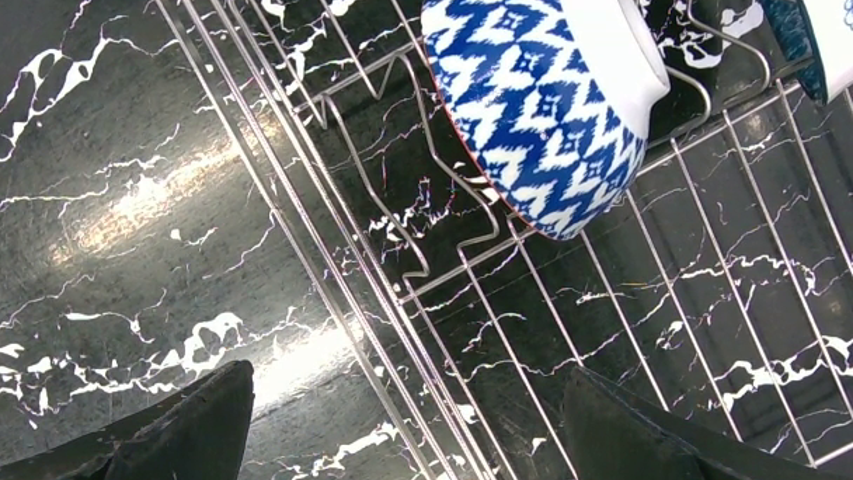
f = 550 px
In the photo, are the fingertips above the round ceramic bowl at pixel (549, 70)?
no

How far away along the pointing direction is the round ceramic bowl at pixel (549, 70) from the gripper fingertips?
9.1 cm

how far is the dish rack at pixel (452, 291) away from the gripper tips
16.5 cm

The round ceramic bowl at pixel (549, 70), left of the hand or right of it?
right

